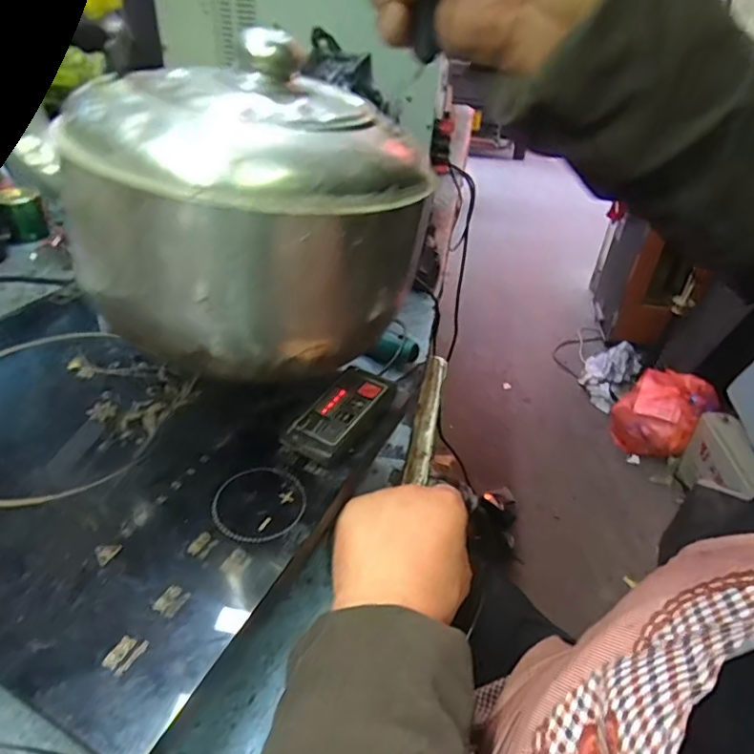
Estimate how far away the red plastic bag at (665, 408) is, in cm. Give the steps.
Edges: (693, 374), (627, 454)
True size ≈ 30.2 cm
Apparent size = √((693 - 627)² + (454 - 374)²) = 104 px
Focal length ≈ 550 px
Distance = focal length · true size / apparent size = 550 · 30.2 / 104 = 159.7 cm
